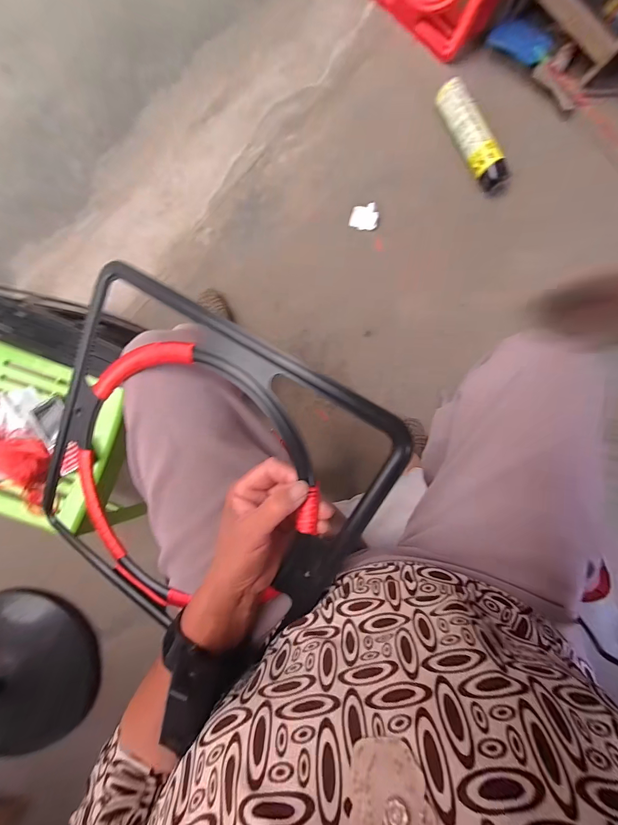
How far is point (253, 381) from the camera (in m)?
0.297
